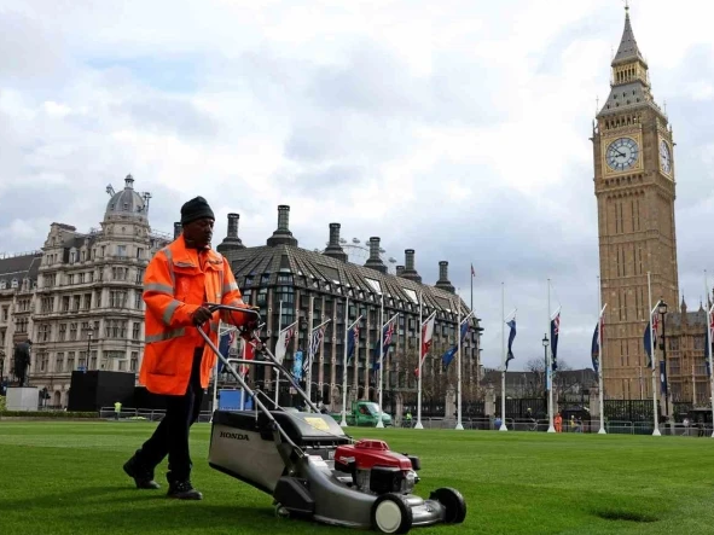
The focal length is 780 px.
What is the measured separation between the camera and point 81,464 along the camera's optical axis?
9996mm

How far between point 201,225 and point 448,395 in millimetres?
52803

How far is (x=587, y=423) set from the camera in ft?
167

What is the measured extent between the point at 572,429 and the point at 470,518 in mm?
46685

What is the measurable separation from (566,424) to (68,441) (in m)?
41.3

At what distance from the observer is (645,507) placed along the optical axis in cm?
761

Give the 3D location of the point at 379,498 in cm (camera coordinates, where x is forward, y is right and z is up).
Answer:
(557, 17, -165)

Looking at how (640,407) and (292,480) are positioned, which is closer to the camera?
(292,480)

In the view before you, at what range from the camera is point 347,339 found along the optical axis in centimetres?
5320

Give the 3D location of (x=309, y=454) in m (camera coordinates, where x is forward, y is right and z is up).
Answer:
(6.10, -0.37, -1.46)

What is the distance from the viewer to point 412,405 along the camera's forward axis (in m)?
79.7

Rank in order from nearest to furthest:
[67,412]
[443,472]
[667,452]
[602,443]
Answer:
[443,472] → [667,452] → [602,443] → [67,412]

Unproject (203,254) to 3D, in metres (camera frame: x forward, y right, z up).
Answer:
(7.26, -1.42, 0.12)

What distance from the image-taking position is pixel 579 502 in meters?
7.78

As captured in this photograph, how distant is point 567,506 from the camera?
24.6 feet

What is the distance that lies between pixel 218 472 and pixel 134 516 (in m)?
3.67

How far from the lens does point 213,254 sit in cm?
740

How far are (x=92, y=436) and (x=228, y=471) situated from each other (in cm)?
1493

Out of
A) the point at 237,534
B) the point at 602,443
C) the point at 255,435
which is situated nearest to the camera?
the point at 237,534

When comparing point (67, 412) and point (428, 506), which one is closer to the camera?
point (428, 506)

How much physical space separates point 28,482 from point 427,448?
11667mm

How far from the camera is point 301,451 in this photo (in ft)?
19.9

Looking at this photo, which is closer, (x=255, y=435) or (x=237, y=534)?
(x=237, y=534)
